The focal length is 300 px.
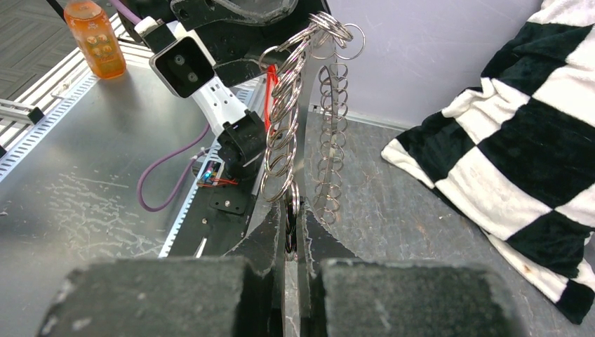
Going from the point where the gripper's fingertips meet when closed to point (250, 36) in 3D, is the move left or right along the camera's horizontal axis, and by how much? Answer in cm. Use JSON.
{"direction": "left", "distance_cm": 3.3}

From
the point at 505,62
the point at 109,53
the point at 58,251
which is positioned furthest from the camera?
the point at 109,53

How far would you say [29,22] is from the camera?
6.928ft

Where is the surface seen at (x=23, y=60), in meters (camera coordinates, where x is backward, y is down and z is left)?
(-1.876, -0.682, 1.698)

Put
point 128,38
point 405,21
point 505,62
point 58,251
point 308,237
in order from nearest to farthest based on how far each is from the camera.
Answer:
point 308,237 < point 58,251 < point 505,62 < point 405,21 < point 128,38

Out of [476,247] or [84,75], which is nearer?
[476,247]

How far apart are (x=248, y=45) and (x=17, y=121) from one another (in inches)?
27.40

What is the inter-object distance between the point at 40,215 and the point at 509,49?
908mm

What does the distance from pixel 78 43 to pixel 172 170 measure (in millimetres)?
370

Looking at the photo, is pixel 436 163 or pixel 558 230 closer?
pixel 558 230

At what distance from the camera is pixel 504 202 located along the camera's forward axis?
0.55 metres

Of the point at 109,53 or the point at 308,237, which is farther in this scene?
the point at 109,53

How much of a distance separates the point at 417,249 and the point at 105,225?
571 millimetres

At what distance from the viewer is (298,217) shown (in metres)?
0.12

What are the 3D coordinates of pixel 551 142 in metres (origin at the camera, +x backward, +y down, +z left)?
(-0.483, -0.044, -0.410)

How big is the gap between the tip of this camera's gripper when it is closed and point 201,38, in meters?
0.17

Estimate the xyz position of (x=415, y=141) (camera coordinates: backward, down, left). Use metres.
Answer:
(-0.704, -0.065, -0.279)

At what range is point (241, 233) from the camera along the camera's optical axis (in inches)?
21.81

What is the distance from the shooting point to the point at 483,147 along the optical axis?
56.3 cm

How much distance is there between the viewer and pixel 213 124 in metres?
0.51

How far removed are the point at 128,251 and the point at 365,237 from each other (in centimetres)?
42.2

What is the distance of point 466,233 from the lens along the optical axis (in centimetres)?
60.8

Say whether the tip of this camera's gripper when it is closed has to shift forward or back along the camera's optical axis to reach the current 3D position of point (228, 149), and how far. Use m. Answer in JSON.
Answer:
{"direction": "forward", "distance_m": 0.362}

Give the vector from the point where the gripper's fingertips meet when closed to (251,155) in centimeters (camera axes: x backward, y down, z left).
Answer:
(-36.8, -4.1, 7.4)

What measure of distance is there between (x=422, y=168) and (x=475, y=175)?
0.384ft

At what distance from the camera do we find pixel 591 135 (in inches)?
17.95

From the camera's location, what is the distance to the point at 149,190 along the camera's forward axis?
582 millimetres
